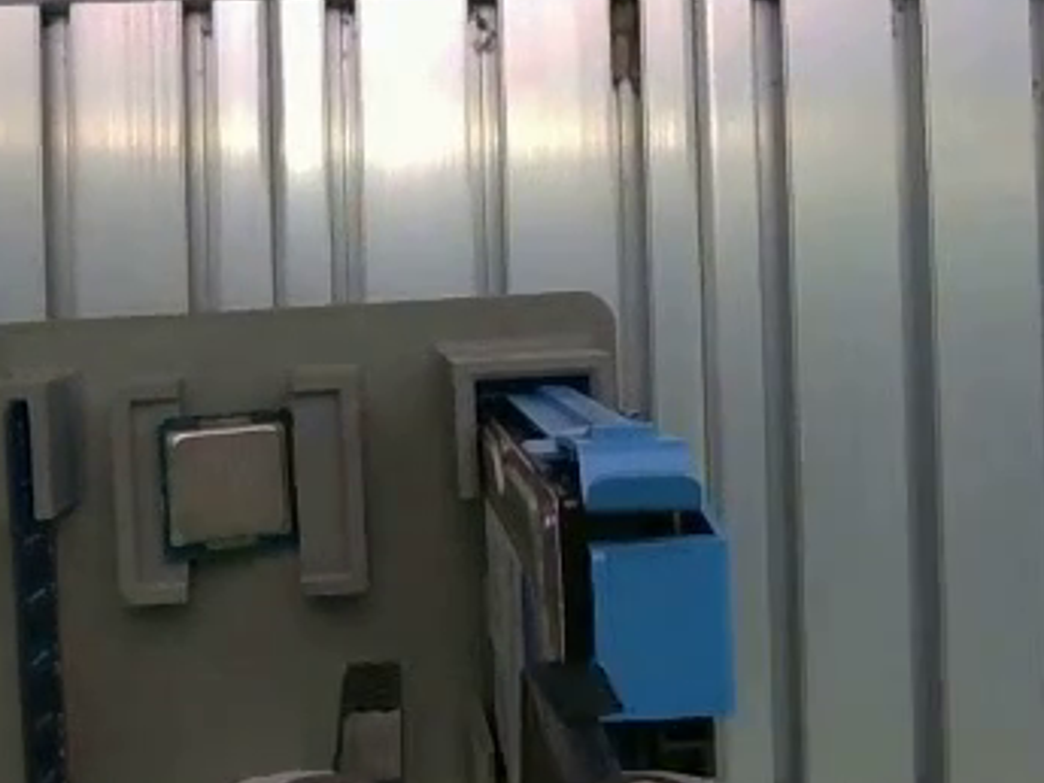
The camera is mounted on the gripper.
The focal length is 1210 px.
Q1. In the photo, compared with the holder at pixel (220, 681), is the small square processor chip down or up?
A1. up

Q2. To reach the holder at pixel (220, 681), does the disk need to go left or right, judging by the image?
A2. left

Q3. To land on the disk, should the holder at pixel (220, 681) move up or down on screen?
A3. up

Q4. Does the small square processor chip exceed the width that fits between gripper fingers opened to 7cm?
A4. No.

Q5. The small square processor chip doesn't move, so does the disk have to travel farther from the camera or closer to the camera to get to it?
A5. farther

